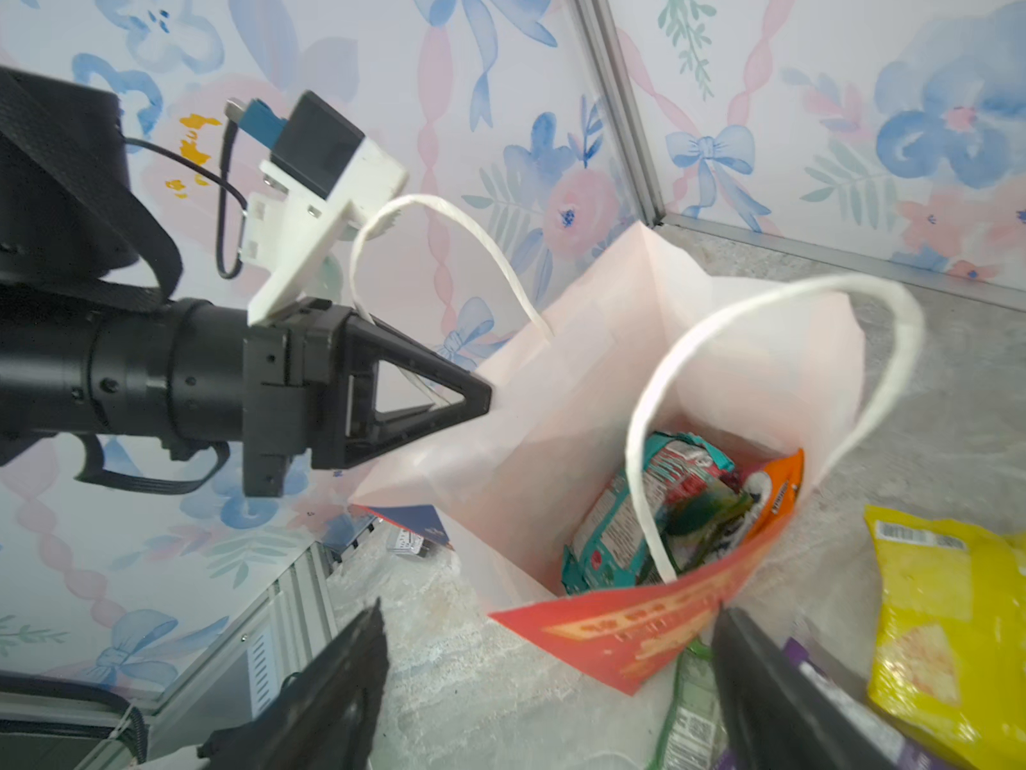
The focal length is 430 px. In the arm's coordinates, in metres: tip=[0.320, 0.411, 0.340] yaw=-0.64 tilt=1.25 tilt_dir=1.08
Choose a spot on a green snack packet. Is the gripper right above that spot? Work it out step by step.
Green snack packet: pixel (693, 739)
Where the gripper would land: (737, 754)
Gap right in the image: about -0.026 m
Gap up in the image: about 0.008 m
Image right, in the arm's axes = (cos(yaw), sin(yaw)) = (cos(-0.64), sin(-0.64)) = (0.802, -0.597)
Image up, in the arm's axes = (-sin(yaw), cos(yaw)) = (0.597, 0.802)
Move = gap right * image right + gap up * image up = -0.026 * (0.802, -0.597) + 0.008 * (0.597, 0.802) = (-0.016, 0.022) m
Goal = tip + move = (0.320, 0.411) + (-0.016, 0.022) = (0.304, 0.433) m
Distance to move = sqrt((-0.016)^2 + 0.022^2) = 0.027 m
Lined up (within 0.02 m)? 0.027 >= 0.02, so no
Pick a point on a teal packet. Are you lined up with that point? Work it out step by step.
Teal packet: pixel (607, 559)
Where the gripper would land: (737, 754)
Gap right in the image: about -0.048 m
Gap up in the image: about 0.098 m
Image right, in the arm's axes = (cos(yaw), sin(yaw)) = (cos(-0.64), sin(-0.64)) = (0.802, -0.597)
Image up, in the arm's axes = (-sin(yaw), cos(yaw)) = (0.597, 0.802)
Move = gap right * image right + gap up * image up = -0.048 * (0.802, -0.597) + 0.098 * (0.597, 0.802) = (0.020, 0.107) m
Goal = tip + move = (0.320, 0.411) + (0.020, 0.107) = (0.340, 0.518) m
Distance to move = sqrt(0.020^2 + 0.107^2) = 0.109 m
Lined up (within 0.02 m)? 0.109 >= 0.02, so no
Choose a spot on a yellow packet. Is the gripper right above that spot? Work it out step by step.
Yellow packet: pixel (1009, 667)
Where the gripper would land: (737, 754)
Gap right in the image: about 0.171 m
Gap up in the image: about 0.030 m
Image right, in the arm's axes = (cos(yaw), sin(yaw)) = (cos(-0.64), sin(-0.64)) = (0.802, -0.597)
Image up, in the arm's axes = (-sin(yaw), cos(yaw)) = (0.597, 0.802)
Move = gap right * image right + gap up * image up = 0.171 * (0.802, -0.597) + 0.030 * (0.597, 0.802) = (0.155, -0.078) m
Goal = tip + move = (0.320, 0.411) + (0.155, -0.078) = (0.475, 0.333) m
Distance to move = sqrt(0.155^2 + (-0.078)^2) = 0.174 m
Lined up (within 0.02 m)? 0.174 >= 0.02, so no
